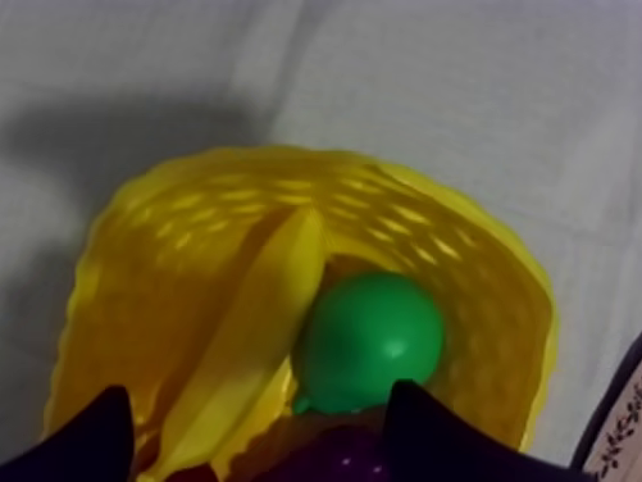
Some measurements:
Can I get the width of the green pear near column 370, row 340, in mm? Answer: Around 73 mm, I'd say.
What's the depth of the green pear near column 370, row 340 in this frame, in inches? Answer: The green pear near column 370, row 340 sits about 8.8 in away.
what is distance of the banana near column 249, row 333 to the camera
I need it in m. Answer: That's 0.238 m.
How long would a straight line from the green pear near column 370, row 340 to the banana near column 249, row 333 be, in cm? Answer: Looks like 5.8 cm.
